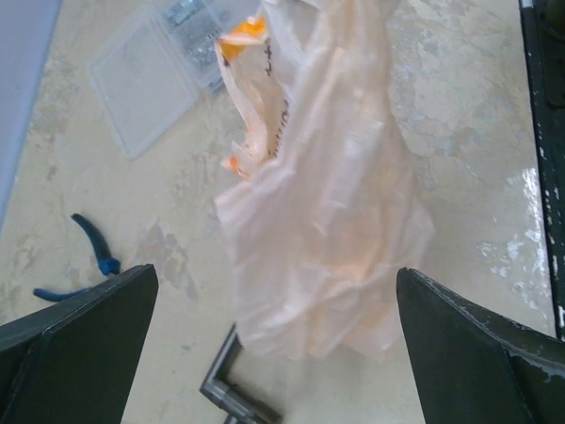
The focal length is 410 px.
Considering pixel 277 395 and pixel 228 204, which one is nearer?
pixel 228 204

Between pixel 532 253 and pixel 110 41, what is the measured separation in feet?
2.134

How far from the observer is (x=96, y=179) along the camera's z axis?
0.570 metres

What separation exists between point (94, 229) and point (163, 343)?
0.181 meters

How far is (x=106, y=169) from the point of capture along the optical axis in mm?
570

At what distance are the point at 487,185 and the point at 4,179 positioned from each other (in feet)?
2.226

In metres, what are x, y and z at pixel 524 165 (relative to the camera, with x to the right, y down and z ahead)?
(0.243, -0.047, 0.396)

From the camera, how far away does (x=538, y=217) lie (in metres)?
0.379

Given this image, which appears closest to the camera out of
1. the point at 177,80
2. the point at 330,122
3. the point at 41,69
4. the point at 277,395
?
the point at 330,122

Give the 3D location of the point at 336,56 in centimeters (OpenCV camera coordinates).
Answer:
(2.4, -6.9, 17.8)

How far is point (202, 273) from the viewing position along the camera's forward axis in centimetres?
47.5

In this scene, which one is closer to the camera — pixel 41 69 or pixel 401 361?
pixel 401 361

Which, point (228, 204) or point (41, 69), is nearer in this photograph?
point (228, 204)

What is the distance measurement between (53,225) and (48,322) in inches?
21.60

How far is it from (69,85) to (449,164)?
0.579 metres

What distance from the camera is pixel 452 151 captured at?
423 mm

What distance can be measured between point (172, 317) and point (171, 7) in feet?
1.500

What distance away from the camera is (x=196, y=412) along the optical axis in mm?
431

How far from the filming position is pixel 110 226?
0.538 meters

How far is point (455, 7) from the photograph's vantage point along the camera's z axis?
469mm

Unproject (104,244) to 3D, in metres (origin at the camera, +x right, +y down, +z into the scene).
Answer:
(-0.229, 0.042, 0.526)

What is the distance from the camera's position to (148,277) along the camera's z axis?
0.142 metres

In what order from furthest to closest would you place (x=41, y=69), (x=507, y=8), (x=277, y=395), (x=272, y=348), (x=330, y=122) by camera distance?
(x=41, y=69) → (x=507, y=8) → (x=277, y=395) → (x=272, y=348) → (x=330, y=122)
